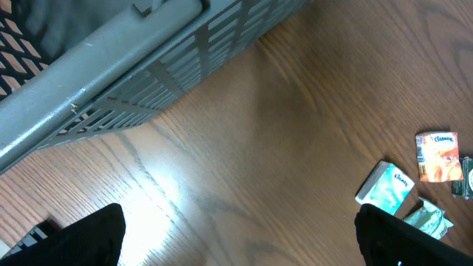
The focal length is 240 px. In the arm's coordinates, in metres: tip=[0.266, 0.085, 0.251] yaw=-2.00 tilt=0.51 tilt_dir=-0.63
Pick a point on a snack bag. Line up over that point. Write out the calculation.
Snack bag: at (437, 143)
Going straight down, the gripper lands at: (217, 163)
Gap right in the image ≈ 0.325 m
Gap up in the image ≈ 0.031 m
Image right, in the arm's axes = (cos(yaw), sin(yaw)) = (cos(-2.00), sin(-2.00)) = (-0.416, -0.909)
Image up, in the arm's axes = (-sin(yaw), cos(yaw)) = (0.909, -0.416)
Move = gap right · image right + gap up · image up = 0.325 · (-0.416, -0.909) + 0.031 · (0.909, -0.416) = (-0.107, -0.308) m
New position = tip + move = (0.266, 0.085) + (-0.107, -0.308) = (0.159, -0.223) m
Distance to move = √((-0.107)² + (-0.308)²) = 0.326 m
Lined up before moving (within 0.02 m)? 0.326 ≥ 0.02, so no
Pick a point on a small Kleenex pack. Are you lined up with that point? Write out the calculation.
Small Kleenex pack: at (388, 185)
Going straight down, the gripper lands at: (217, 163)
Gap right in the image ≈ 0.246 m
Gap up in the image ≈ -0.029 m
Image right, in the arm's axes = (cos(yaw), sin(yaw)) = (cos(-2.00), sin(-2.00)) = (-0.416, -0.909)
Image up, in the arm's axes = (-sin(yaw), cos(yaw)) = (0.909, -0.416)
Move = gap right · image right + gap up · image up = 0.246 · (-0.416, -0.909) + (-0.029) · (0.909, -0.416) = (-0.129, -0.212) m
New position = tip + move = (0.266, 0.085) + (-0.129, -0.212) = (0.137, -0.127) m
Distance to move = √((-0.129)² + (-0.212)²) = 0.248 m
Lined up (within 0.02 m)? 0.248 ≥ 0.02, so no
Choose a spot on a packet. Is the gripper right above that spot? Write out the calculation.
Packet: at (427, 220)
Going straight down, the gripper lands at: (217, 163)
Gap right in the image ≈ 0.328 m
Gap up in the image ≈ -0.089 m
Image right, in the arm's axes = (cos(yaw), sin(yaw)) = (cos(-2.00), sin(-2.00)) = (-0.416, -0.909)
Image up, in the arm's axes = (-sin(yaw), cos(yaw)) = (0.909, -0.416)
Move = gap right · image right + gap up · image up = 0.328 · (-0.416, -0.909) + (-0.089) · (0.909, -0.416) = (-0.217, -0.261) m
New position = tip + move = (0.266, 0.085) + (-0.217, -0.261) = (0.049, -0.176) m
Distance to move = √((-0.217)² + (-0.261)²) = 0.339 m
Lined up (within 0.02 m)? 0.339 ≥ 0.02, so no
